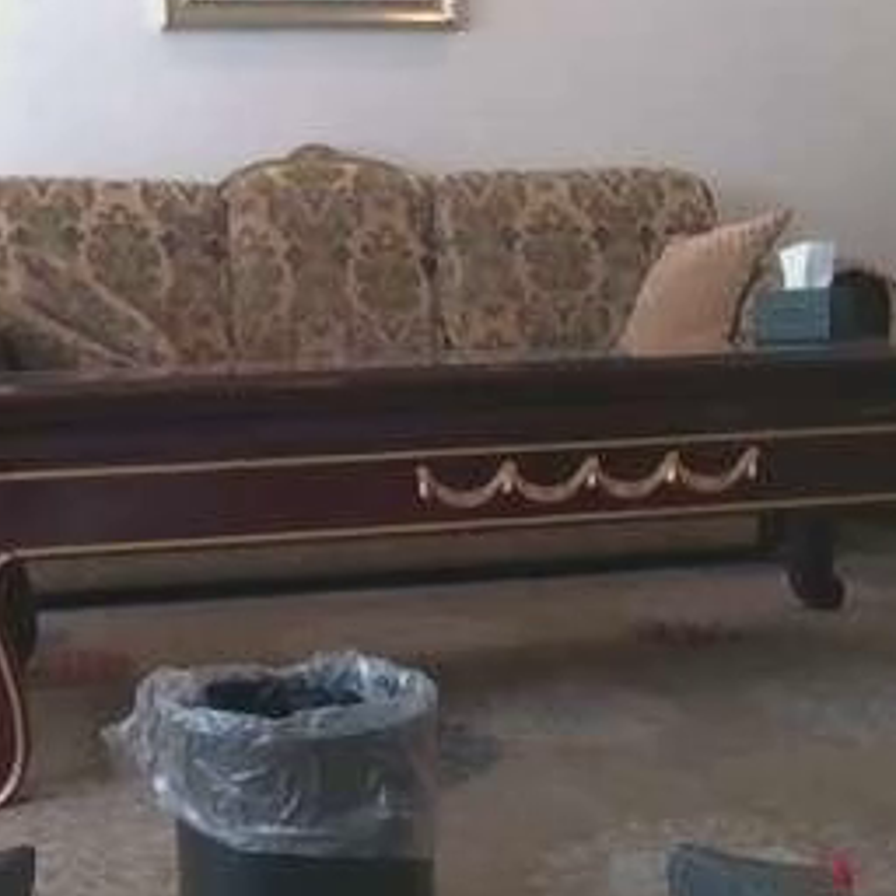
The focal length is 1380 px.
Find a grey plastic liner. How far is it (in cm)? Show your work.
Pixel: (309, 757)
Endpoints: (124, 754), (435, 754)
Span in pixels = 435 - 124 = 311 px
Physical span ≈ 25.7 cm
Distance from the camera = focal length · physical span / span in pixels = 1380 · 25.7 / 311 = 114.0 cm
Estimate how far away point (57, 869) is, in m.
1.495
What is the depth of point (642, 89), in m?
3.868
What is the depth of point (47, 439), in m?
1.623
